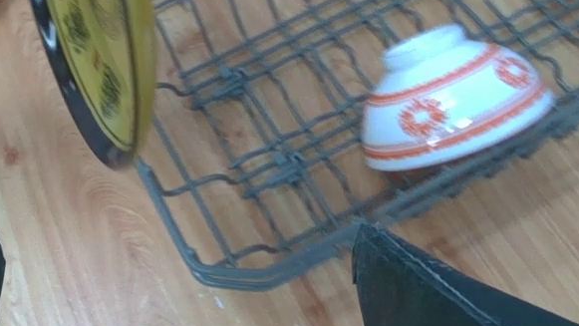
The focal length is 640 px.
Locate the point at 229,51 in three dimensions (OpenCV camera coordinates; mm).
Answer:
(-48, -88, 505)

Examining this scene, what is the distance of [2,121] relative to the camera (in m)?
0.49

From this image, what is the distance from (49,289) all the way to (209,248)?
11.8 centimetres

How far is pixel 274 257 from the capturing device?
44.8 cm

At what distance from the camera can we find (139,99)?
0.752 ft

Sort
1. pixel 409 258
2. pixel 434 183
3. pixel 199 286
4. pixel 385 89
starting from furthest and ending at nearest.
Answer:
1. pixel 199 286
2. pixel 385 89
3. pixel 434 183
4. pixel 409 258

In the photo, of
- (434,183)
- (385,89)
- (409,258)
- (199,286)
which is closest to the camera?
(409,258)

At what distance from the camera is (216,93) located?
48.8cm

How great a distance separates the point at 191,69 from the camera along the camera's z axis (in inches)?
19.63

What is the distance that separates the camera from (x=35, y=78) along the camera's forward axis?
1.647ft

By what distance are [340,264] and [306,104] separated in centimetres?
12.4

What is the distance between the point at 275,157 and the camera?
46.6 cm

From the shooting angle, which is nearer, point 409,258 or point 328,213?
point 409,258

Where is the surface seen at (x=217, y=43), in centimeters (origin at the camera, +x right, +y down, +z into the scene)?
(-5.8, -9.6, 51.3)

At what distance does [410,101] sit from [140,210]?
20.5cm

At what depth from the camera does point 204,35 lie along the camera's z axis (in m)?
0.50

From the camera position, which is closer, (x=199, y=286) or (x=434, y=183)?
(x=434, y=183)

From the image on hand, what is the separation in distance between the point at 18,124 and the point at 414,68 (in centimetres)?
30.2

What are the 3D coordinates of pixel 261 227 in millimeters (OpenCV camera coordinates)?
(-21, 45, 455)

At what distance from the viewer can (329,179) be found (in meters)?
0.47

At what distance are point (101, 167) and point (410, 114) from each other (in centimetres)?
23.0

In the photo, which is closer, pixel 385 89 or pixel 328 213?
pixel 385 89

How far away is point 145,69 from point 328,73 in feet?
0.93
